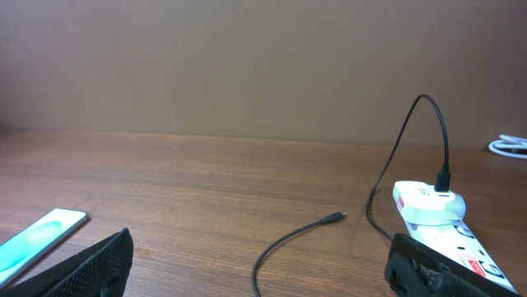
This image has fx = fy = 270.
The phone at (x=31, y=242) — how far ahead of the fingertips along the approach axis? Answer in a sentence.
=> Looking down the gripper's axis, the fingertips are behind the phone at (x=31, y=242) by 19.5 cm.
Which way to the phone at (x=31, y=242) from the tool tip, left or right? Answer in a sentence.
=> To reach the phone at (x=31, y=242), the hand has to go left.
